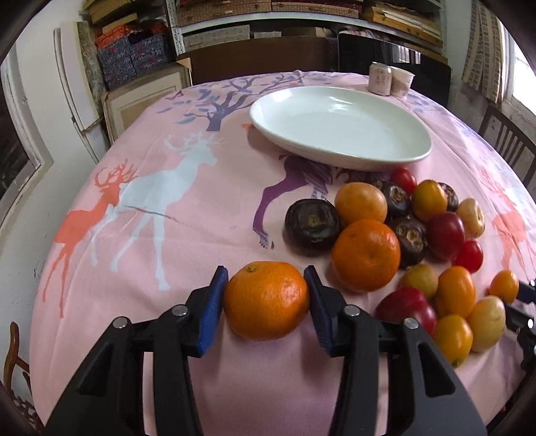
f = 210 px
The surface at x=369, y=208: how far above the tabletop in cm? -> 3.3 centimeters
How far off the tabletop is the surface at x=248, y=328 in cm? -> 2.5 centimeters
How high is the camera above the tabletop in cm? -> 12.9 centimeters
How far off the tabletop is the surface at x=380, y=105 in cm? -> 3.3 centimeters
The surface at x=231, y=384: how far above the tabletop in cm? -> 0.0 centimeters
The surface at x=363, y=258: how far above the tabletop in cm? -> 3.3 centimeters
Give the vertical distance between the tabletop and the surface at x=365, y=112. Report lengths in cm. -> 1.7 centimeters
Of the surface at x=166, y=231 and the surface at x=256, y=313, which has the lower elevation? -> the surface at x=166, y=231
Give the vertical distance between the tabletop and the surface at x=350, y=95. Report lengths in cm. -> 3.3 centimeters
